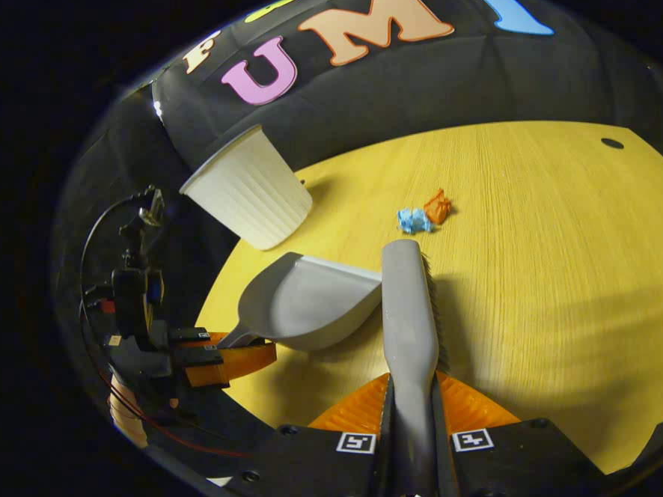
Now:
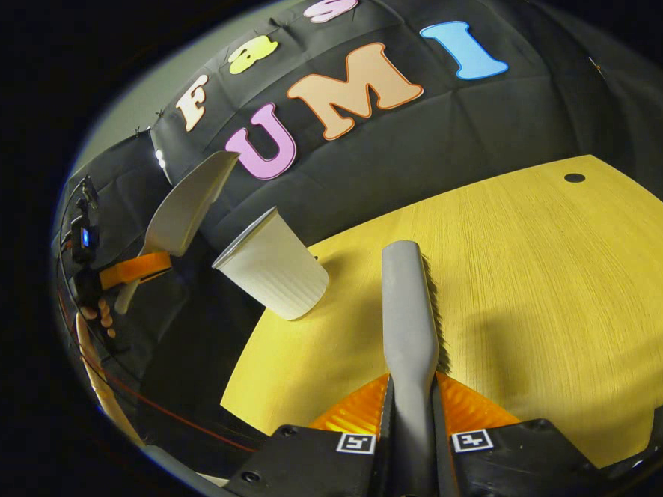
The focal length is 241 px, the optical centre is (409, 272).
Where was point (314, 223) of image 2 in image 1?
[305, 146]
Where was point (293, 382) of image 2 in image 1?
hidden
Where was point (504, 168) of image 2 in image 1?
[529, 118]
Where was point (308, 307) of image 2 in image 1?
[285, 235]
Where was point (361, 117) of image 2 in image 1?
[377, 46]
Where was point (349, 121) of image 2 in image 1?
[363, 49]
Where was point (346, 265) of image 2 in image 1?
[334, 190]
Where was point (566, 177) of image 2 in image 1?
[603, 140]
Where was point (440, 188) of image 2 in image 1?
[454, 124]
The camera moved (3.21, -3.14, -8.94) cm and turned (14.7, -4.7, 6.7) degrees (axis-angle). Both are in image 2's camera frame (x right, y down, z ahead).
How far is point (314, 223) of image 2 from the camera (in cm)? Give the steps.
In image 1: (305, 146)
Lens distortion: too large to triangulate
Depth by eye ≈ 92.9 cm
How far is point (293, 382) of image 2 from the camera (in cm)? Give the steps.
In image 1: hidden, so can't triangulate
Depth by eye ≈ 38.9 cm
